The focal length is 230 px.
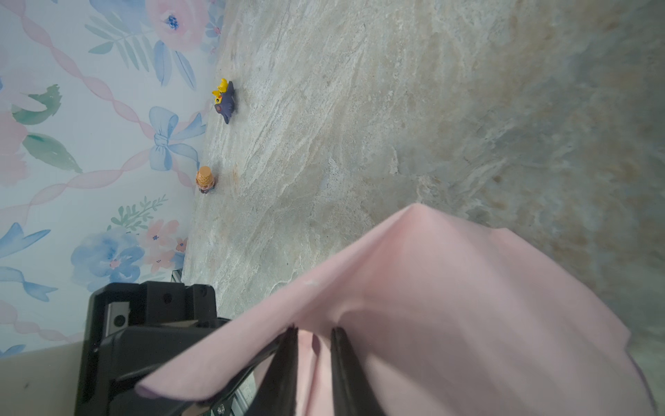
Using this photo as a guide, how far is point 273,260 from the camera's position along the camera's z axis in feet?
1.130

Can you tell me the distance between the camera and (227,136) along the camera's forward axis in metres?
0.481

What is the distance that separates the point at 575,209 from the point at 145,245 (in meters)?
0.755

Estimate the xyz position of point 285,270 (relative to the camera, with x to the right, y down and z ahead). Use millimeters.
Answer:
(-45, 81, 324)

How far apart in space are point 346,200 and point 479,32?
0.567 feet

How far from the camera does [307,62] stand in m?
0.323

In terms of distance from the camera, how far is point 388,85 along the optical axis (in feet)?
0.770

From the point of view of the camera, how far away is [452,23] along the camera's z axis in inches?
7.76

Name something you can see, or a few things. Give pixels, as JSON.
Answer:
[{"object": "paper", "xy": [450, 287]}]

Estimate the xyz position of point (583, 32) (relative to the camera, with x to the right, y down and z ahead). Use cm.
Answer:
(16.6, -10.2, 14.5)

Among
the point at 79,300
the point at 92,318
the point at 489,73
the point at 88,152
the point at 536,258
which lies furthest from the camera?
the point at 79,300

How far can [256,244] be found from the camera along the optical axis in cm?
38.1

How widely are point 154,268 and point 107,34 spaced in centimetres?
50.4

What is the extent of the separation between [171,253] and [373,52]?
664mm

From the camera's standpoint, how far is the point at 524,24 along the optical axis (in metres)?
0.165

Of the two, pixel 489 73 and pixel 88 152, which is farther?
pixel 88 152

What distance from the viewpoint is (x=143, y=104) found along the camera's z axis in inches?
20.95
